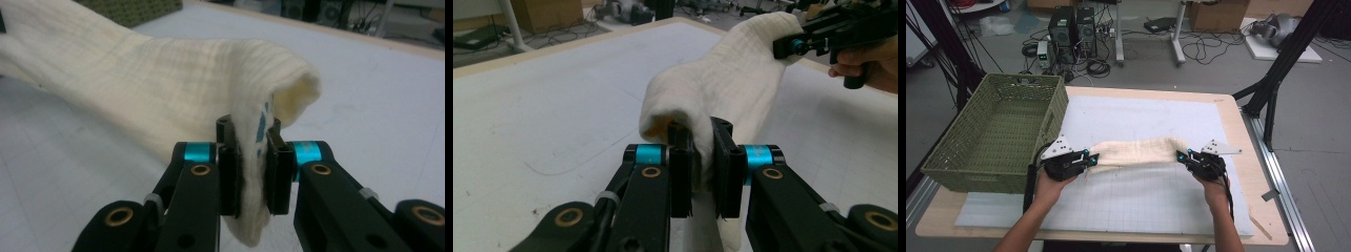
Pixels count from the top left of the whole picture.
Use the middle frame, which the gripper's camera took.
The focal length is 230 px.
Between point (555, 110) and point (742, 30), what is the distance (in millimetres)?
236

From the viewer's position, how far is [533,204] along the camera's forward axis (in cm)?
17.9

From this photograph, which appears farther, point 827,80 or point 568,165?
point 827,80

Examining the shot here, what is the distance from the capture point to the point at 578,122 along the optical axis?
0.256m

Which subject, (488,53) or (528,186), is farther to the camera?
(488,53)

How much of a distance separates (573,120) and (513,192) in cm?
9.7

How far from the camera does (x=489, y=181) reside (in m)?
0.190

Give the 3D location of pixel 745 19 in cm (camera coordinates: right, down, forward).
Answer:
(98.1, -150.4, 319.6)

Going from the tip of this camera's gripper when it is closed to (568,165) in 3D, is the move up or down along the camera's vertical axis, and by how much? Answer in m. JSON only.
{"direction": "down", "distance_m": 0.029}

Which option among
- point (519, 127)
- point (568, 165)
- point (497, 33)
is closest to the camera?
point (568, 165)

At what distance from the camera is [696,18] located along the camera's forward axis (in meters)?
2.963

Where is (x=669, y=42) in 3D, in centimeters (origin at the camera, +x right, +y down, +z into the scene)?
(-1.2, -17.2, 46.8)

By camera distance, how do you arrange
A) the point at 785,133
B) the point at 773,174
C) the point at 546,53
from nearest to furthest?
the point at 773,174 → the point at 785,133 → the point at 546,53

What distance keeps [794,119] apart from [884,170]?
0.108 metres

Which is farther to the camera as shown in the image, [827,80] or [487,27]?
[487,27]

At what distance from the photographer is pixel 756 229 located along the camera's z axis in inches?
2.81

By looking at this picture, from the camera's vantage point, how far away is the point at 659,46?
0.446 metres

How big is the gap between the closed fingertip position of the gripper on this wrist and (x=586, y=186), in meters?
0.127

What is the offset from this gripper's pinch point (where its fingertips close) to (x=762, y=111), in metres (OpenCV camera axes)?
(0.064, -0.020, 0.079)

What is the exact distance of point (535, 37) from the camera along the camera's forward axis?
196.9cm

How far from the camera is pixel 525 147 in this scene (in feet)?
0.725

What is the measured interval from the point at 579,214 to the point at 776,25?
0.952 feet

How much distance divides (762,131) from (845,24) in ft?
0.485

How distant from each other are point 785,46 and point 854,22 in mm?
69

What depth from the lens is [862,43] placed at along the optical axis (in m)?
0.251

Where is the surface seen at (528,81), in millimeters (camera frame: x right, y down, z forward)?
(-199, -61, 308)

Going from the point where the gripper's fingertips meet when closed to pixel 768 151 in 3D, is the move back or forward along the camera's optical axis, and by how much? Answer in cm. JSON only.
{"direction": "back", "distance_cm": 3.0}
